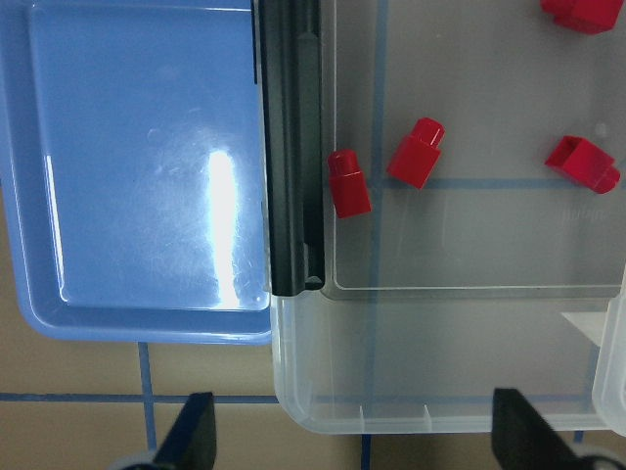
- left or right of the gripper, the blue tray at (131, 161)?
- left
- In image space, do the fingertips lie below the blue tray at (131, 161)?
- yes
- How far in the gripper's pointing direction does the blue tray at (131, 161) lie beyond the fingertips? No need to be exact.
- 0.28 metres
